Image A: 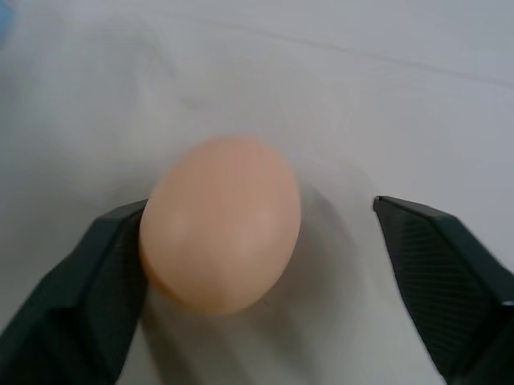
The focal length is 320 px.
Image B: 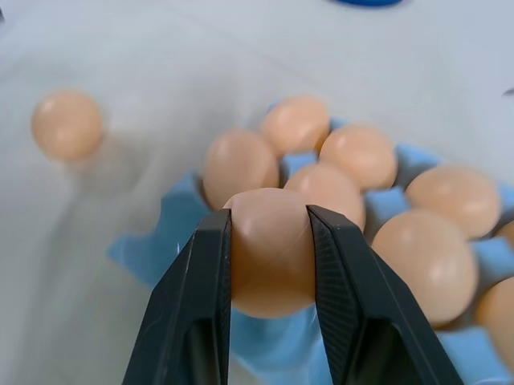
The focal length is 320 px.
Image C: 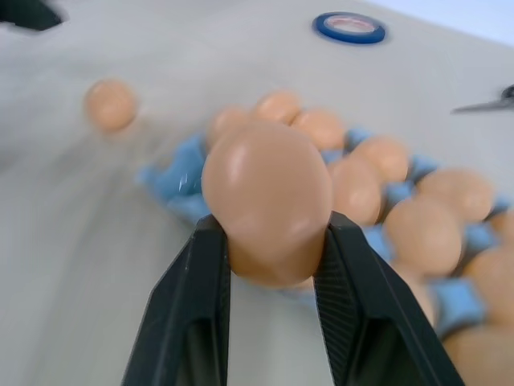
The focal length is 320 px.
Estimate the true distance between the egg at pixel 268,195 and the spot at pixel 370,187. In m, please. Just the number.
0.12
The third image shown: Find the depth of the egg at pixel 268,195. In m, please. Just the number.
0.08
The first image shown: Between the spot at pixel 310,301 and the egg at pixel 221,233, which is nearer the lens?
egg at pixel 221,233
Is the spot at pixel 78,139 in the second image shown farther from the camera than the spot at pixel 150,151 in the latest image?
No.
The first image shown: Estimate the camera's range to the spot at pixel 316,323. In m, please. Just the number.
0.09
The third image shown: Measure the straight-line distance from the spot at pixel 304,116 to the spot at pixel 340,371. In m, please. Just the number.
0.19
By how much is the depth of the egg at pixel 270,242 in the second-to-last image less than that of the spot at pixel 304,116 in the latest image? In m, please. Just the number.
0.15
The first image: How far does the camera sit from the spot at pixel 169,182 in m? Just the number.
0.08
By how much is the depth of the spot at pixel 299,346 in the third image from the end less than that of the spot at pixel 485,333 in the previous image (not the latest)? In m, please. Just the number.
0.03
